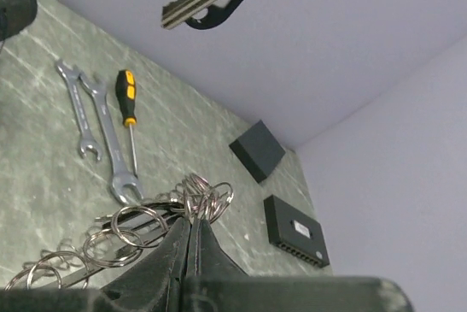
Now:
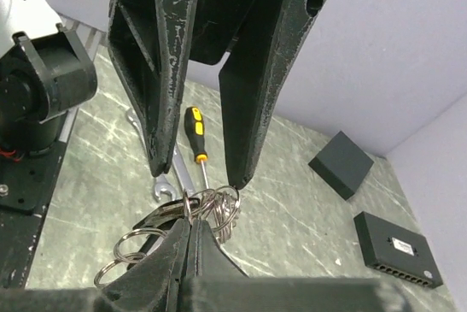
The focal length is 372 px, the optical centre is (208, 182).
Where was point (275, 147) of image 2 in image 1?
[200, 124]
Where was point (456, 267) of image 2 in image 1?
[341, 251]
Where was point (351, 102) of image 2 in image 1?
[273, 94]
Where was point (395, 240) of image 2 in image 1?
[296, 223]
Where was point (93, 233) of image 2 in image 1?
[11, 179]
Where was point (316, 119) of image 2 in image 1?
[240, 105]
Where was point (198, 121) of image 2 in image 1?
[131, 85]
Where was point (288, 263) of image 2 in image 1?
hidden
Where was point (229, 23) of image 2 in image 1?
moved
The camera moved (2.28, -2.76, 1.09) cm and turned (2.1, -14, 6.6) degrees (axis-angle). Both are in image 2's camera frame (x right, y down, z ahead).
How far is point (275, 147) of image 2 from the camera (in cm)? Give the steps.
In image 1: (200, 124)
Lens distortion: small
Without the rotation = (200, 124) rotated by (-2.1, 14, -6.6) degrees = (286, 133)
Disparity in y = 133 - 147 = -14 px
Pixels from centre = 133 - 182 = -49 px
Depth = (focal length * move down - pixels from centre * move ahead) / disparity = (372 * (-2.76) - (-49) * 1.09) / (-14) = (-1026.72 - (-53.41)) / (-14) = -973.31 / (-14) = 69.5 cm
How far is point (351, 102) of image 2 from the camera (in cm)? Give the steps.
In image 1: (273, 94)
Lens distortion: small
Without the rotation = (273, 94) rotated by (-2.1, 14, -6.6) degrees = (361, 90)
Disparity in y = 90 - 102 = -12 px
Pixels from centre = 90 - 182 = -92 px
Depth = (focal length * move down - pixels from centre * move ahead) / disparity = (372 * (-2.76) - (-92) * 1.09) / (-12) = (-1026.72 - (-100.28)) / (-12) = -926.44 / (-12) = 77.2 cm
